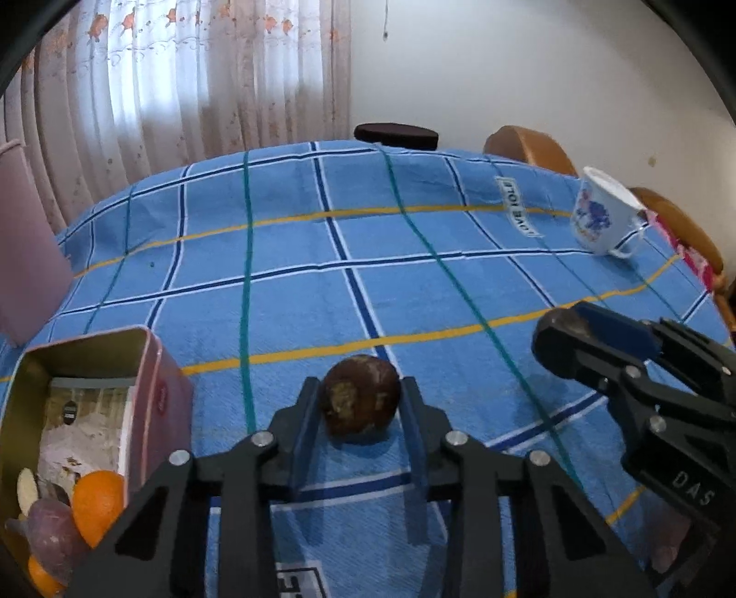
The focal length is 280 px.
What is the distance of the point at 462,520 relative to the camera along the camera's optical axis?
47 mm

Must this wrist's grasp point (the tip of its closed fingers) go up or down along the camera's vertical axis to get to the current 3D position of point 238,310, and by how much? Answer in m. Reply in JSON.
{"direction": "up", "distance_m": 0.037}

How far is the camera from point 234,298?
0.620ft

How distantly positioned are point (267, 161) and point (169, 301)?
0.18 meters

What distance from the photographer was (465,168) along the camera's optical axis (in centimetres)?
28.7

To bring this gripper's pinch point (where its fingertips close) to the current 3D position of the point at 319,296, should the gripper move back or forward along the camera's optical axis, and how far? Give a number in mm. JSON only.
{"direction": "forward", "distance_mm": 61}

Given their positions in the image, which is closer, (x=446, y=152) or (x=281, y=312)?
(x=281, y=312)

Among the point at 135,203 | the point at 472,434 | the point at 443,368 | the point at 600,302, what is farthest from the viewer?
the point at 135,203

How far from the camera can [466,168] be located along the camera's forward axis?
288 millimetres

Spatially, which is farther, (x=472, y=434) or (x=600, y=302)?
(x=600, y=302)

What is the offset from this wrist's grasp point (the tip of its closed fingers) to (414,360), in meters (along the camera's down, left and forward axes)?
(-0.009, -0.031, 0.027)

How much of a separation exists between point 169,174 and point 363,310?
29.4cm

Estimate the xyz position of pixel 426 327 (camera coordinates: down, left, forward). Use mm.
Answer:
(8, -42, 175)

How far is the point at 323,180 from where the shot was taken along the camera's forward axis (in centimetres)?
26.8

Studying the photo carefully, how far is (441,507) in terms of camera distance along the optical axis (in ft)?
0.33

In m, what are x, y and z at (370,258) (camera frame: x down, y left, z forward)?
(-0.045, -0.009, 0.224)

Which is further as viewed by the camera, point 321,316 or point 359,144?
point 359,144

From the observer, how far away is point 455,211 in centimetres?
28.6

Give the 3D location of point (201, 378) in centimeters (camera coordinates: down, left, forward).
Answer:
(3.7, 9.3, 14.3)

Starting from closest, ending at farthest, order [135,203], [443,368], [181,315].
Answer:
[443,368]
[181,315]
[135,203]

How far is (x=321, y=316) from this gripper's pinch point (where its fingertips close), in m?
0.06

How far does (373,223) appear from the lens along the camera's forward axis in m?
0.26

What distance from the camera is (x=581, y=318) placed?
0.11m

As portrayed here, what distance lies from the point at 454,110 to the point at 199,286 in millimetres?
2442

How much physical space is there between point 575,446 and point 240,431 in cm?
18.6

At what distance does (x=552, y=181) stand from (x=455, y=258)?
271 mm

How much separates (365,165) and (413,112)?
2248mm
